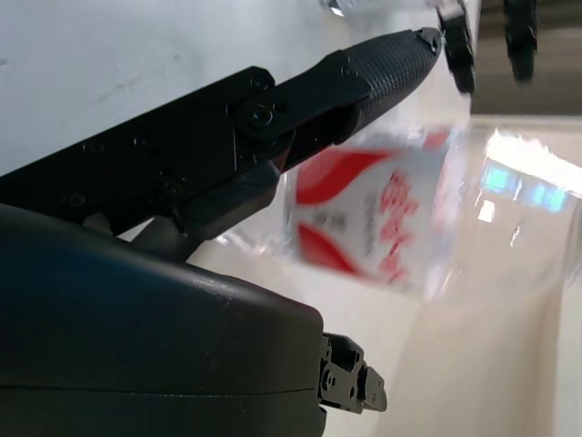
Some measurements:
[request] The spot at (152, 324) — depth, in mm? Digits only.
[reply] 56
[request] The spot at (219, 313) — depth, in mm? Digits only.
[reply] 65
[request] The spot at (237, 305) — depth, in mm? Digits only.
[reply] 68
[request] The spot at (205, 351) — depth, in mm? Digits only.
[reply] 63
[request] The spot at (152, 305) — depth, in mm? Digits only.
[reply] 56
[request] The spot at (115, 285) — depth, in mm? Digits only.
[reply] 53
